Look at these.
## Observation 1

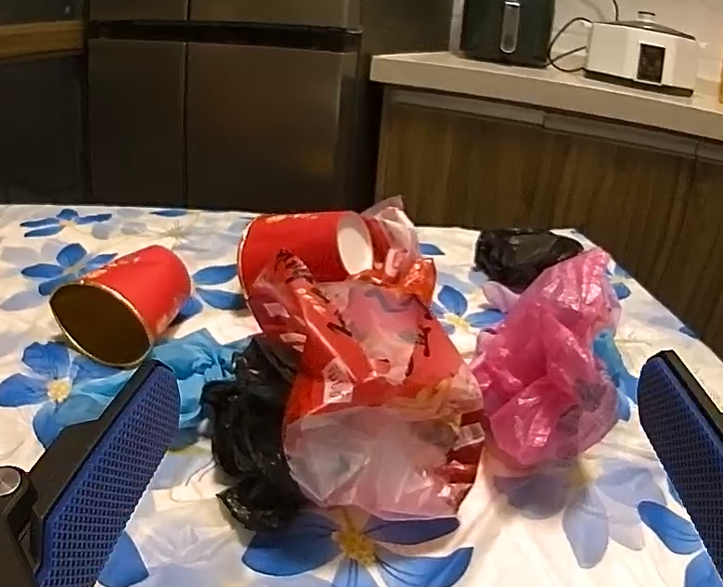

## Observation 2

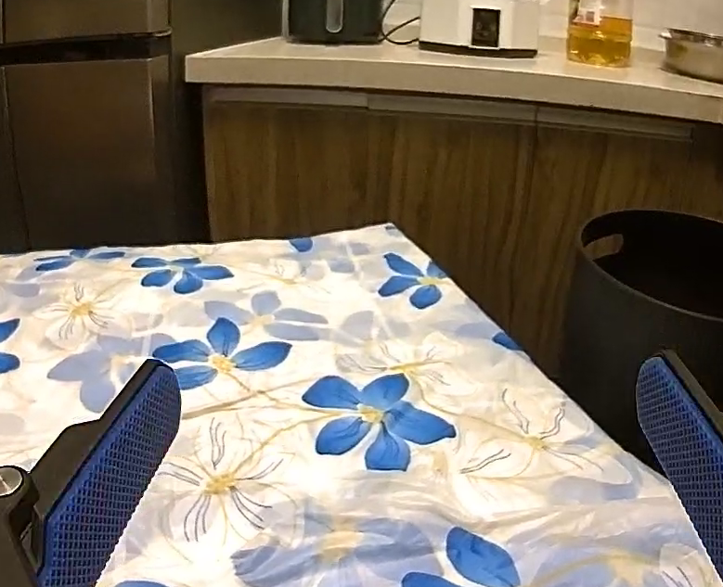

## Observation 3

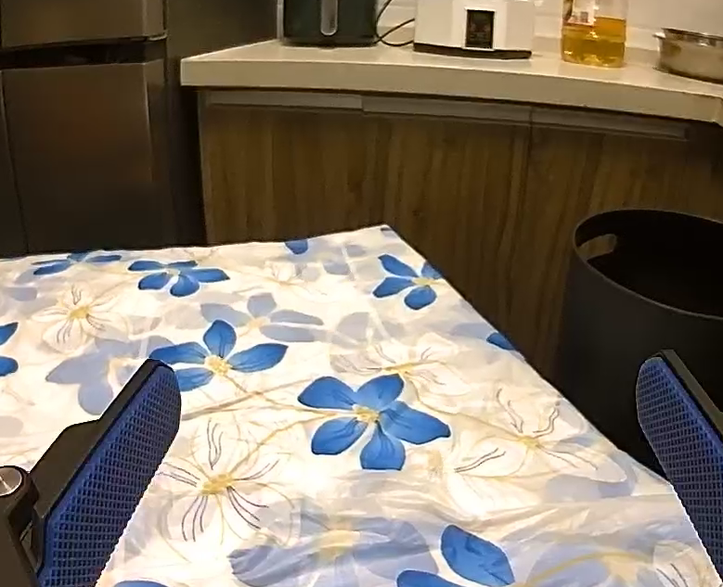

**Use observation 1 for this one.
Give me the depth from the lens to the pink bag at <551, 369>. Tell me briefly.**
About 10.3 in from the camera.

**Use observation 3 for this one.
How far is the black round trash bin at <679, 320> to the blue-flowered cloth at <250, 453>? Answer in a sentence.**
It's about 11.5 in.

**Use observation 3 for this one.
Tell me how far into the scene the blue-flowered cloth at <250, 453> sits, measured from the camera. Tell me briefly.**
Close to 12.9 in.

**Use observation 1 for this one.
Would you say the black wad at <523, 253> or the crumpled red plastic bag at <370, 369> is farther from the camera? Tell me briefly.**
the black wad

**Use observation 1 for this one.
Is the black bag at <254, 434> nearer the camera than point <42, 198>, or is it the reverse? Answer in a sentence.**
The black bag at <254, 434> is nearer the lens.

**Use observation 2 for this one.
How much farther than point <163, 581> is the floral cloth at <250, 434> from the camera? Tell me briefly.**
Around 3.7 in deeper.

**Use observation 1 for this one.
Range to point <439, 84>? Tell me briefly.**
Somewhere near 38.8 in.

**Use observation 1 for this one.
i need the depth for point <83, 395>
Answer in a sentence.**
It's 12.1 in away.

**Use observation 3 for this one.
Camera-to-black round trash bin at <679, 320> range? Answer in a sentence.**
It's roughly 13.5 in from the lens.

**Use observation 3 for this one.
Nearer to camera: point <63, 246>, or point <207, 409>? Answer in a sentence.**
Point <207, 409> is in front.

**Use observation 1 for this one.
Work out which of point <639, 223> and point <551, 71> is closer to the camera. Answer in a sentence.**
The closer one is point <639, 223>.

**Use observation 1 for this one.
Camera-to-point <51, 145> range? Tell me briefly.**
48.9 in or so.

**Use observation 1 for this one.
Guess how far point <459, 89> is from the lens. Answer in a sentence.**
Its depth is about 38.4 in.

